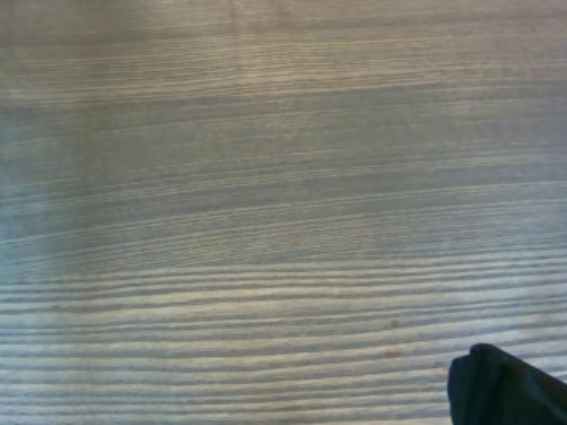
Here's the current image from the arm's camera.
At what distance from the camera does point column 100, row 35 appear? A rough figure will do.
I'd estimate 14 inches.

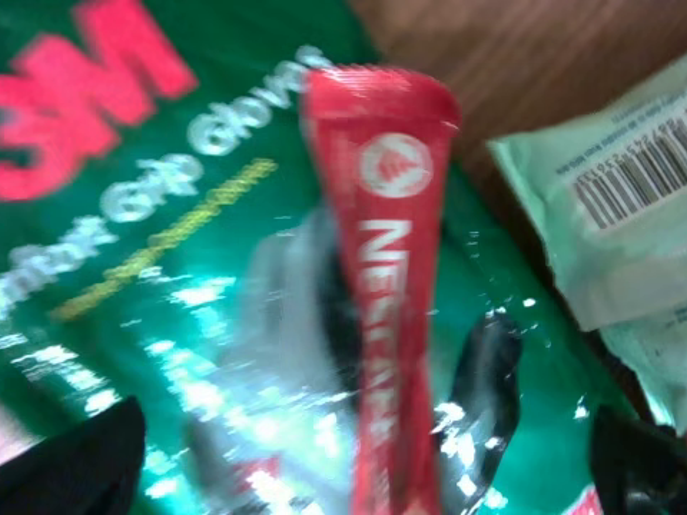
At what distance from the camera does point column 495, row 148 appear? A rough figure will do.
I'd estimate 4 inches.

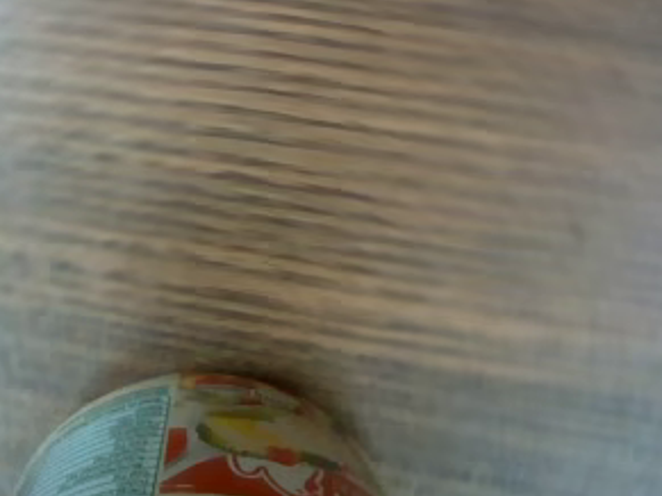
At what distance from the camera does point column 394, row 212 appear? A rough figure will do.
I'd estimate 5 inches.

